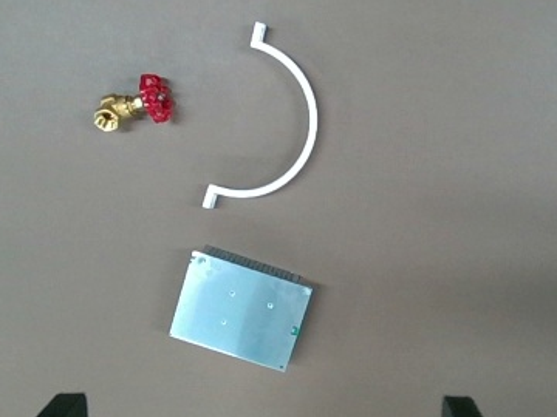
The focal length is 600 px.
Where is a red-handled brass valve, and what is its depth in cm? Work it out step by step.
Position in the image: (153, 99)
Endpoints: (100, 107), (170, 96)
Apparent size = √((170 − 100)² + (107 − 96)²) = 71 px
Actual size ≈ 7.3 cm
Depth = focal length × actual size / apparent size = 600 × 7.3 / 71 = 61.7 cm
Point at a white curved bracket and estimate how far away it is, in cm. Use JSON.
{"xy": [257, 42], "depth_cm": 60.4}
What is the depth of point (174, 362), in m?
0.680
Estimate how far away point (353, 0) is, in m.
0.612
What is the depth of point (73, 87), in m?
0.639
